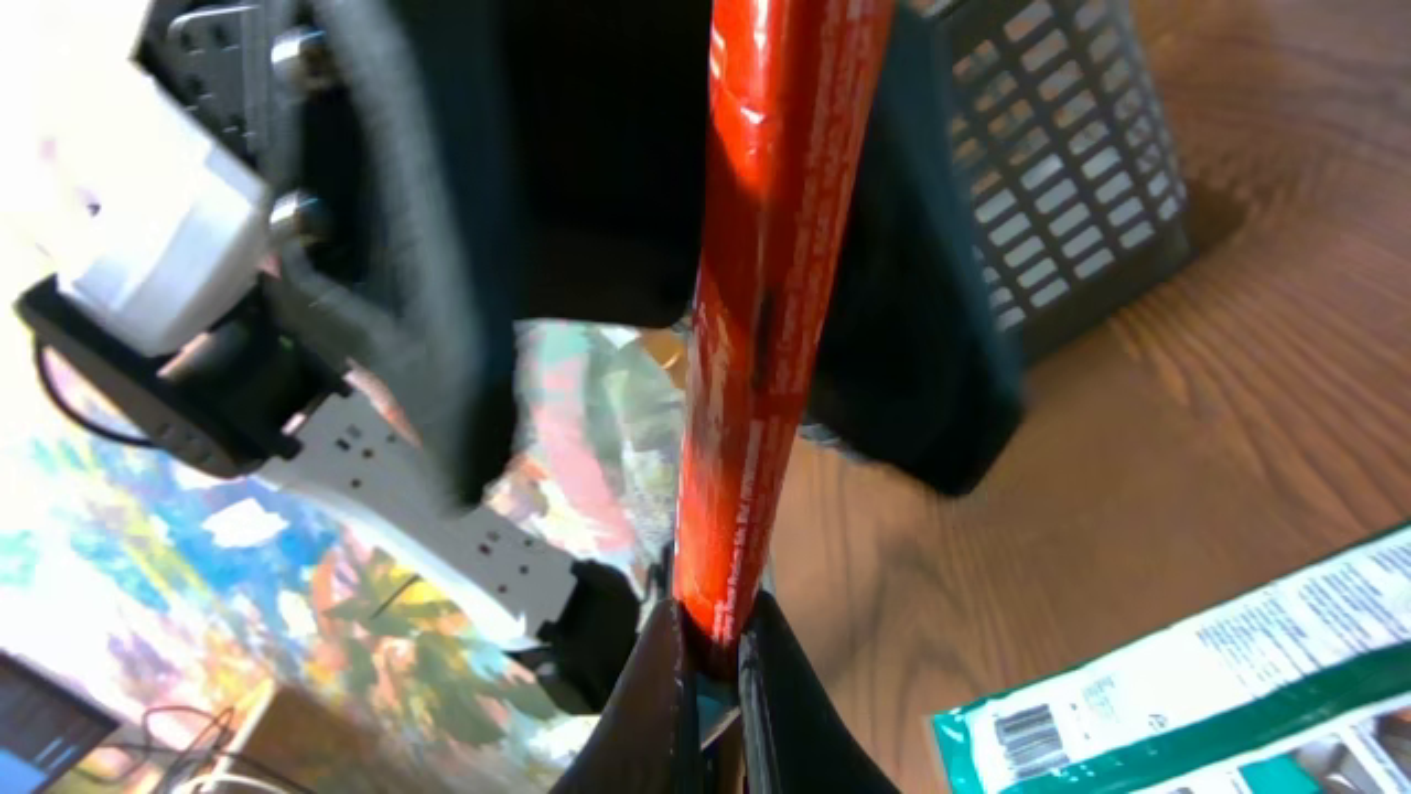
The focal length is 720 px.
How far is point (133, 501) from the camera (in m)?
1.235
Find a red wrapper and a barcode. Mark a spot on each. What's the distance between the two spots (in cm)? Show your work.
Red wrapper: pixel (796, 51), depth ~ 4.6 cm
Barcode: pixel (1026, 731), depth ~ 36.7 cm
Offset in the image plane ~ 25.5 cm
Depth offset = 36.7 - 4.6 = 32.1 cm
Straight-line distance = sqrt(offset in the image plane**2 + depth offset**2) = sqrt(25.5**2 + 32.1**2) = 41.0 cm
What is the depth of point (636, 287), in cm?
13.2
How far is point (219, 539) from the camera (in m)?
1.274
